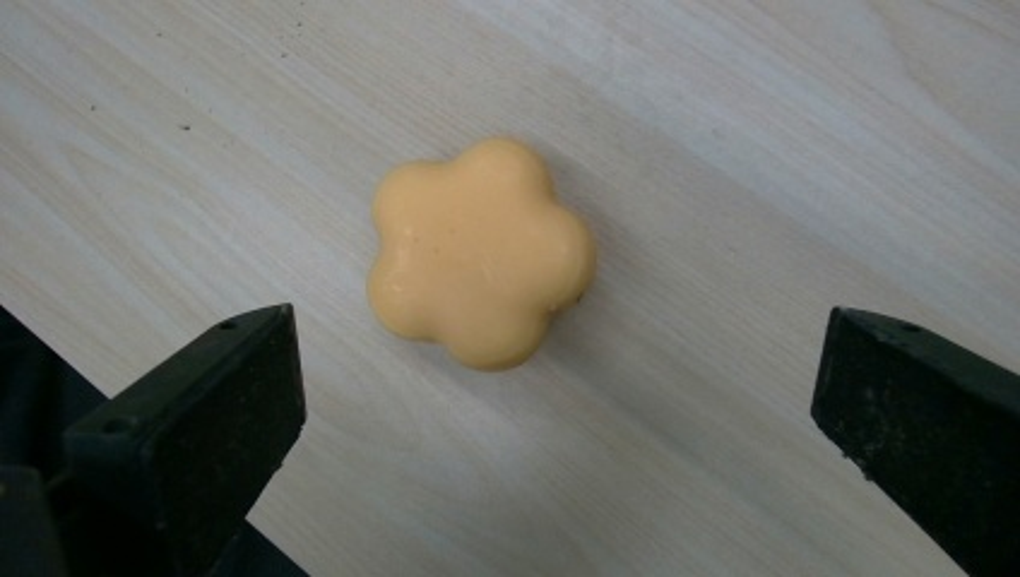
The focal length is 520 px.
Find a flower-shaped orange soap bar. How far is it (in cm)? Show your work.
Pixel: (479, 251)
Edge pixels: (369, 292), (586, 227)
Size in the image = √((586 - 369)² + (292 - 227)²) = 227 px
Actual size ≈ 6.1 cm
Depth = focal length · actual size / size in the image = 520 · 6.1 / 227 = 14.0 cm
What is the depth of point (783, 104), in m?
0.158
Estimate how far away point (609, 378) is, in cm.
16.7
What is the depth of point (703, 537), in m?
0.162
